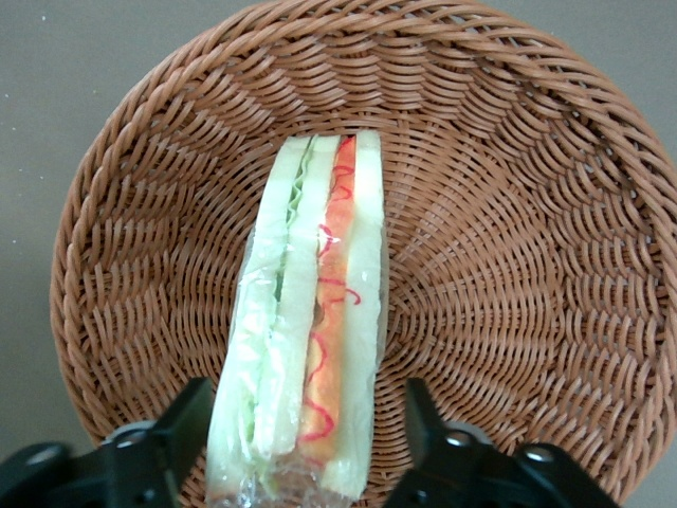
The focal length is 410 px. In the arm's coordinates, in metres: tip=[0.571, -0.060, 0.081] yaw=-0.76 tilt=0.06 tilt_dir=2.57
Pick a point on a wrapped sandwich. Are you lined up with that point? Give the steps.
Wrapped sandwich: at (313, 350)
Spot straight below the gripper: (311, 390)
Error right in the image ≈ 0.005 m
Error up in the image ≈ 0.028 m
Image right, in the arm's axes = (cos(yaw), sin(yaw)) = (cos(-0.76), sin(-0.76)) = (0.725, -0.689)
Image up, in the arm's axes = (-sin(yaw), cos(yaw)) = (0.689, 0.725)
Move = error right × image right + error up × image up = 0.005 × (0.725, -0.689) + 0.028 × (0.689, 0.725) = (0.023, 0.017) m
Goal = tip + move = (0.571, -0.060) + (0.023, 0.017) = (0.594, -0.043) m
Distance to move = √(0.023² + 0.017²) = 0.029 m
Lined up (within 0.02 m)? 0.029 ≥ 0.02, so no
